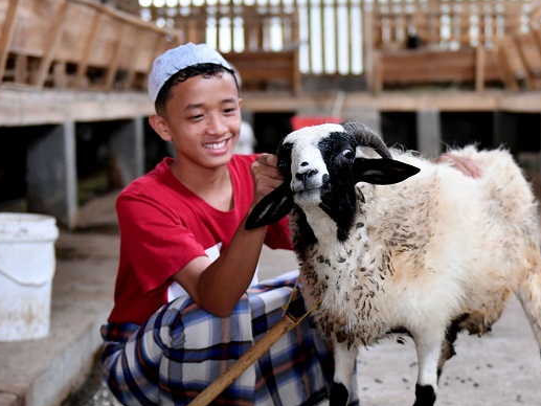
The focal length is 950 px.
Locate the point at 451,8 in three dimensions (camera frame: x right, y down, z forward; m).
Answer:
(3.20, -3.42, 16.87)

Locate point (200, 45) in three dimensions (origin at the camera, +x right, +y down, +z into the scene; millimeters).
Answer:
(-222, -499, 3051)

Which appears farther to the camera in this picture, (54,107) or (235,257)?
(54,107)

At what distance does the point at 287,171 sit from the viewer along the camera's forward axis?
2.62 m

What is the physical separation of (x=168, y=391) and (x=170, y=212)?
1.80 feet

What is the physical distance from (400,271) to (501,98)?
38.7ft

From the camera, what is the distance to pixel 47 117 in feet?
24.6

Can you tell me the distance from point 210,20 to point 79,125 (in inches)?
189

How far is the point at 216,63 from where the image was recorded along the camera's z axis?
295cm

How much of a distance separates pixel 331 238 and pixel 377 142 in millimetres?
302

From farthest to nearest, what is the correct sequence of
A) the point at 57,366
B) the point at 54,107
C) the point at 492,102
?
the point at 492,102, the point at 54,107, the point at 57,366

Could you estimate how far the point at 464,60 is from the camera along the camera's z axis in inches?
600

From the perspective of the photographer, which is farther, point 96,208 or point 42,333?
point 96,208

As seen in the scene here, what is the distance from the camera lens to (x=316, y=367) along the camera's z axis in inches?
121

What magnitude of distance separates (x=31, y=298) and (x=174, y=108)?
6.03 feet

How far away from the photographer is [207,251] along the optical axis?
303 cm

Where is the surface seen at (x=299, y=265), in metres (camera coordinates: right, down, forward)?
(0.09, 0.19, 2.86)

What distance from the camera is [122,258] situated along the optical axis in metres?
3.13

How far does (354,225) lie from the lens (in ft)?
8.95

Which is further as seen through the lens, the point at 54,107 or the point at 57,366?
the point at 54,107

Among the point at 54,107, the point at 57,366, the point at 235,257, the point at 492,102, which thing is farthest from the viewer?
the point at 492,102

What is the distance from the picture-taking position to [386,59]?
1566 cm

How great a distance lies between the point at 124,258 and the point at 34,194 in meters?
5.48
